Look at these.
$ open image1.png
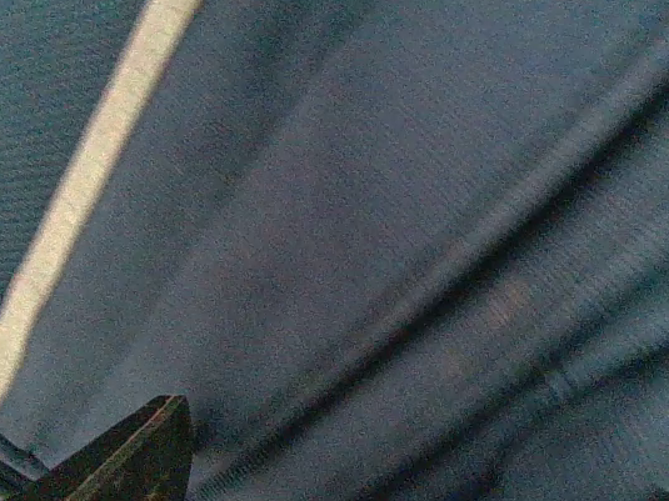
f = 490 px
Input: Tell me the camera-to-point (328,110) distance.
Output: Roughly 9.0cm.
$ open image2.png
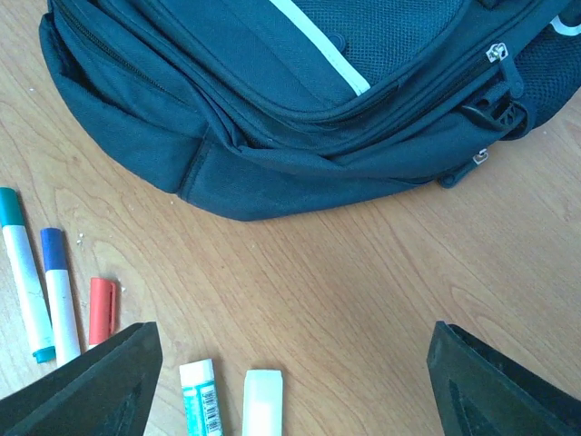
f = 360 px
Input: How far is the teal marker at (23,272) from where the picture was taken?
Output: Roughly 22.8cm.
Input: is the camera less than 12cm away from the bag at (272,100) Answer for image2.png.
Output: no
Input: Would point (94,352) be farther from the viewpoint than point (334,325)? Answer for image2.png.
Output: no
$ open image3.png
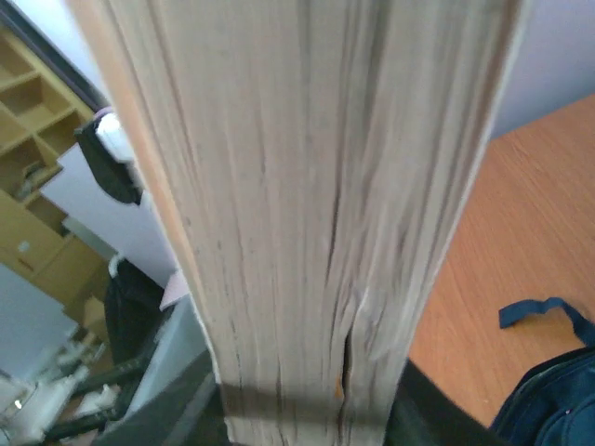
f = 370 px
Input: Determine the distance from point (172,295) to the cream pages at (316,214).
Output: Estimated: 104.5cm.
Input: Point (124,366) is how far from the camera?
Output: It's roughly 85.6cm from the lens.
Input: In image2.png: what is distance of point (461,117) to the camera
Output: That's 23.8cm.
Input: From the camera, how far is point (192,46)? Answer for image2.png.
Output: About 21.4cm from the camera.
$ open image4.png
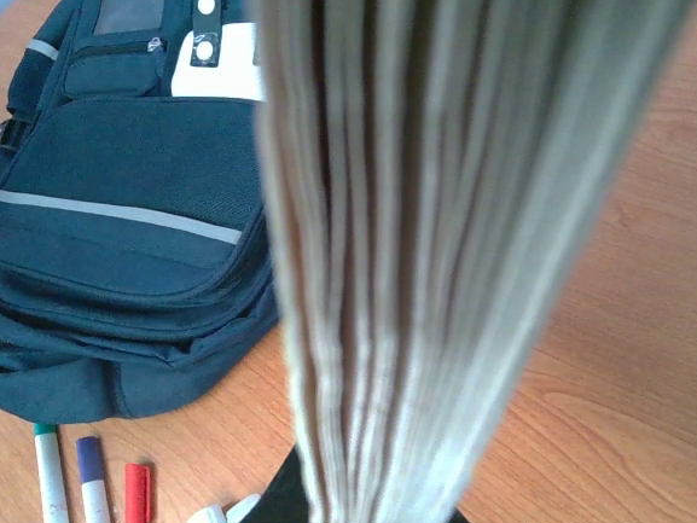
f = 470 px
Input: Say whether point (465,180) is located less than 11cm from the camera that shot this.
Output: yes
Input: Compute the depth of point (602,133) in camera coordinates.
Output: Point (602,133) sits about 6.6cm away.
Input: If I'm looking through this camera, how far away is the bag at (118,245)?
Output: Somewhere near 31.5cm.
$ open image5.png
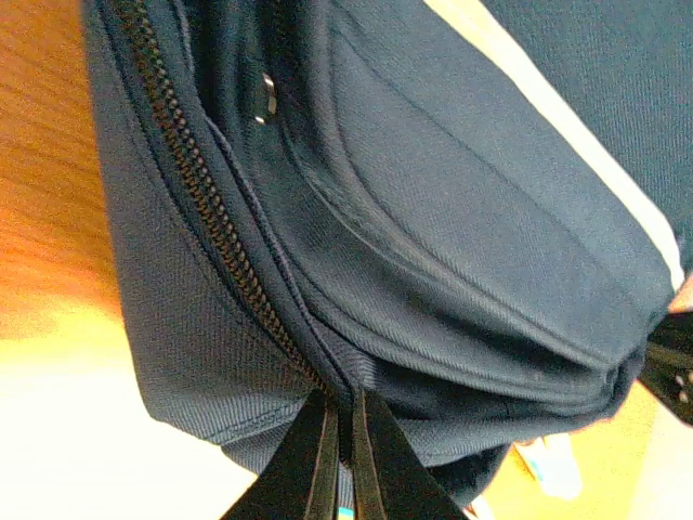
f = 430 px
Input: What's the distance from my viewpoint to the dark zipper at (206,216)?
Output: Roughly 9.8cm from the viewpoint.
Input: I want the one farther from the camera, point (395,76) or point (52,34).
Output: I think point (395,76).
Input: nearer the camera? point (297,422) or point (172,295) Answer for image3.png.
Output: Point (297,422) is closer to the camera.
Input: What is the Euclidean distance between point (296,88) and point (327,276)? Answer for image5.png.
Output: It's about 6.2cm.
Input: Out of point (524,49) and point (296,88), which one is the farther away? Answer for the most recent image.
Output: Point (524,49) is the more distant one.
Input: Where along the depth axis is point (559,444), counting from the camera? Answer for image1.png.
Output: Its depth is about 7.2cm.
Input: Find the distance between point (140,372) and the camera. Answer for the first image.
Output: I'd estimate 11.1cm.
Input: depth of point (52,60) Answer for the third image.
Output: Estimated at 71.9cm.
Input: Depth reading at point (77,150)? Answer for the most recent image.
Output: Point (77,150) sits about 12.5cm away.
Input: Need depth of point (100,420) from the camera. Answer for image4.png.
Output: 32.2cm or so.
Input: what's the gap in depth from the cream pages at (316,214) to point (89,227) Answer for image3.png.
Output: Just about 101.1cm.
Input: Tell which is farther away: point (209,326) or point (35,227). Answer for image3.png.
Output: That's point (35,227).
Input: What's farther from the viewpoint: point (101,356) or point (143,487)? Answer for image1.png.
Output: Point (101,356) is farther.
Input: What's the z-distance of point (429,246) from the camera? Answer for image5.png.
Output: 15.5cm.
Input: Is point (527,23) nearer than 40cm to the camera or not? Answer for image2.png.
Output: yes
